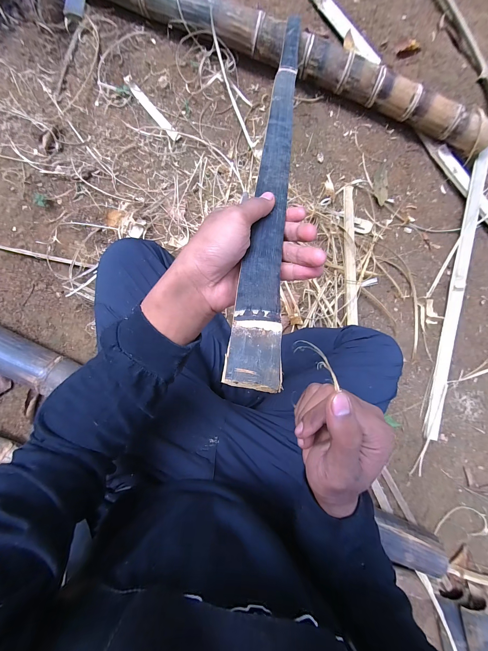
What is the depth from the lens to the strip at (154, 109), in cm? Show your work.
Opposite edges: (124, 77), (178, 140)
True size parallel to the image plane ≈ 21.2 cm
Apparent size = √((178 - 124)² + (140 - 77)²) = 83 px
Focal length ≈ 250 px
Distance from the camera = focal length · true size / apparent size = 250 · 21.2 / 83 = 63.9 cm
